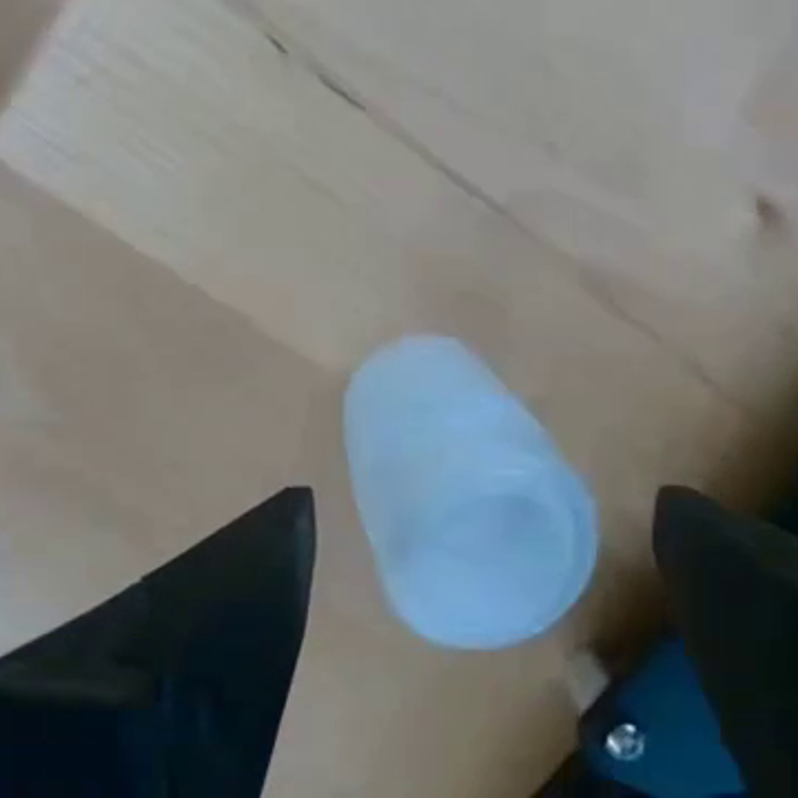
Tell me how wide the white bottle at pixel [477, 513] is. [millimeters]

31 mm

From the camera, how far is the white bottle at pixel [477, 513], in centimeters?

9.8 cm

